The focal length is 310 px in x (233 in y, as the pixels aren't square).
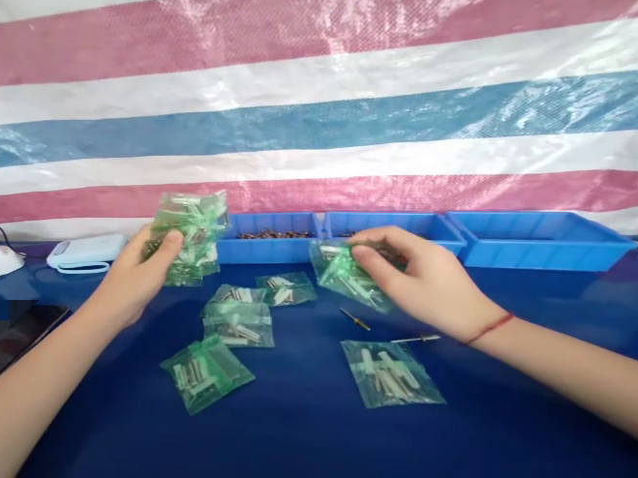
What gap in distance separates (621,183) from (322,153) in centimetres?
36.0

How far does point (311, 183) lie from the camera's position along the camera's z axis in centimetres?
45.9

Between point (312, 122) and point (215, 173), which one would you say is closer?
point (312, 122)

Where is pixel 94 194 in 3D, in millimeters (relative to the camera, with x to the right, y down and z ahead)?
(-367, -99, 429)

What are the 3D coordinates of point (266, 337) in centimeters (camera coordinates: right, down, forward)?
(-5.0, 12.0, 27.8)

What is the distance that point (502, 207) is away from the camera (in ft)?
1.56

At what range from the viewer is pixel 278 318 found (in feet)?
0.98

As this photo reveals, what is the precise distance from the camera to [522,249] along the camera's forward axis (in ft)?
1.33

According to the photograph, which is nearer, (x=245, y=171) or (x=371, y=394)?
(x=371, y=394)

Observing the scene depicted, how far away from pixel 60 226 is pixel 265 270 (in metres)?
0.38

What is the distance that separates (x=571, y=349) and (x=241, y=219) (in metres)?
0.36

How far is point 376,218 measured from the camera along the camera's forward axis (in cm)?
45.4

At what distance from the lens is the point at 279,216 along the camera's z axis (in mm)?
446

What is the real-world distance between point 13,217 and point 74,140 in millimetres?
225

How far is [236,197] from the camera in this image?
1.508 ft

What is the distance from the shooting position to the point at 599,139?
0.44m

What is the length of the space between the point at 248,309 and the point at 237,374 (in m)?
0.08

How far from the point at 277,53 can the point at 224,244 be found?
283 mm

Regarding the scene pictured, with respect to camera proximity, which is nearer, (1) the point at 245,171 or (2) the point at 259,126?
(2) the point at 259,126

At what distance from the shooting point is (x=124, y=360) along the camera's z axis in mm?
252

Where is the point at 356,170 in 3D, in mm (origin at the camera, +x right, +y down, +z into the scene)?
(47, -128, 455)
